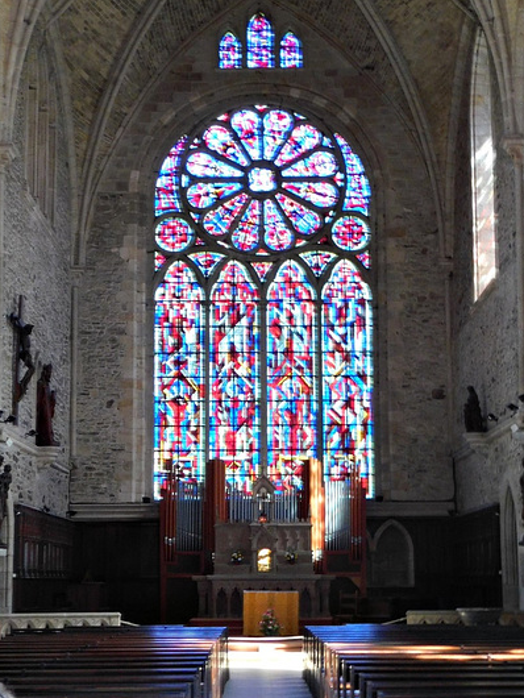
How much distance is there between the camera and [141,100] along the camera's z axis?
28044 millimetres

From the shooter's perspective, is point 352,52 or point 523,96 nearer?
point 523,96

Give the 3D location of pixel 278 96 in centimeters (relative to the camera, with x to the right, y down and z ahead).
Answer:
(37, -574, 2863)

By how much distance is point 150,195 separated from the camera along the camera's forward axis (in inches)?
1110

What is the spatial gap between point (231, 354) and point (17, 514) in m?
7.89

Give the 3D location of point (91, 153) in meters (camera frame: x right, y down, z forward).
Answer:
(-3.70, -4.24, 27.30)

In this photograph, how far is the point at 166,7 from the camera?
26985 mm

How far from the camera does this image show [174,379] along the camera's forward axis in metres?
27.5

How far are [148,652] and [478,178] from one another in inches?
573

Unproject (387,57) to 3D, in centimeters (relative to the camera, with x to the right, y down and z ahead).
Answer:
(271, -630, 2709)

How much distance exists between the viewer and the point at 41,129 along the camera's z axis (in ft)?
80.4

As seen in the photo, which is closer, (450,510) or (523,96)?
(523,96)

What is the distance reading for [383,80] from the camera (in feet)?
91.4

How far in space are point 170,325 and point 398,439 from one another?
556 centimetres

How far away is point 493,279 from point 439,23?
6358mm

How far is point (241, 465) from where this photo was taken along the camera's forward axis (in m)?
27.2

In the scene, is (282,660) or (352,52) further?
(352,52)

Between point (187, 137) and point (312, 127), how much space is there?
288 centimetres

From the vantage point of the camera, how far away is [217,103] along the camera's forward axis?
28584 millimetres

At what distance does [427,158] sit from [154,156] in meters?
6.08

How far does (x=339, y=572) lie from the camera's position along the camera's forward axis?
25562 millimetres
